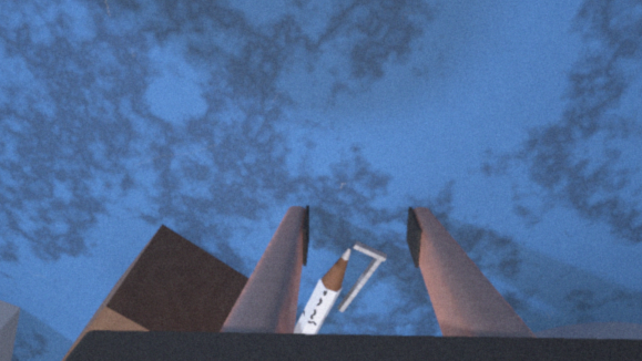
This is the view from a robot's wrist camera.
end-effector offset to the pencil ... left 1.4 centimetres; down 3.4 centimetres; back 0.1 centimetres
offset to the hex key, gripper frame ... right 0.4 centimetres; down 2.6 centimetres; forward 0.3 centimetres
horizontal and vertical end effector correction for the cube at pixel (170,290) ... left 7.0 centimetres; down 2.0 centimetres
approach-axis distance from the fingertips to the spot at pixel (75,333) ... 2.1 centimetres
gripper lateral delta to the spot at pixel (61,182) ... left 11.9 centimetres
the spot at pixel (75,333) L/R of the jaws ... left
vertical end effector jog to the spot at pixel (75,333) in wrist frame ... down 7.5 centimetres
the spot at pixel (61,182) vertical alignment error from the tool axis, hand camera ... up 1.3 centimetres
